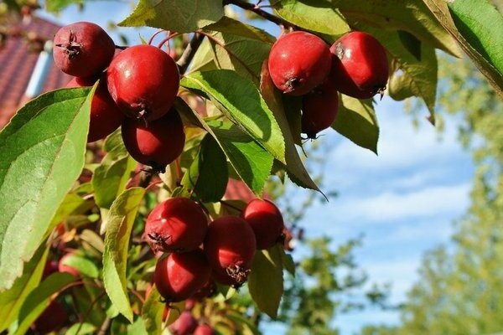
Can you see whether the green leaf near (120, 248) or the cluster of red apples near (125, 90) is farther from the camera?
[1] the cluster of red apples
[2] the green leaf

2

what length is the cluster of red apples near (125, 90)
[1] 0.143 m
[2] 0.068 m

2

